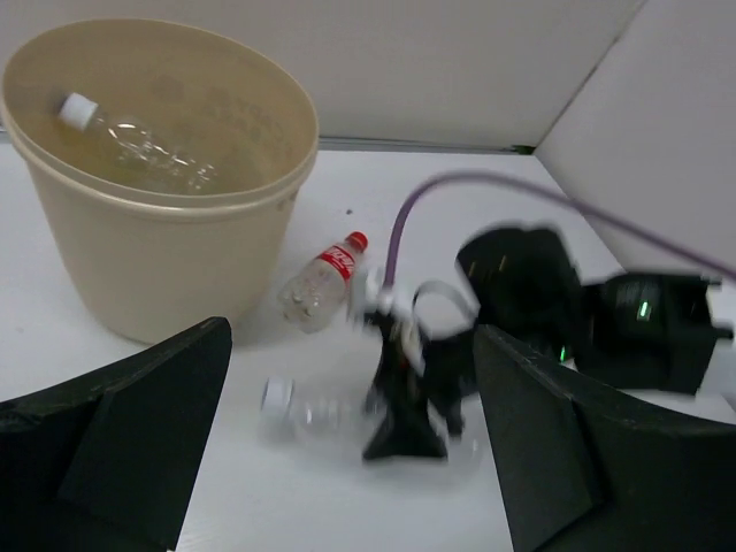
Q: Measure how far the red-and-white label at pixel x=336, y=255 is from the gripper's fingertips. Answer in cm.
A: 41.4 centimeters
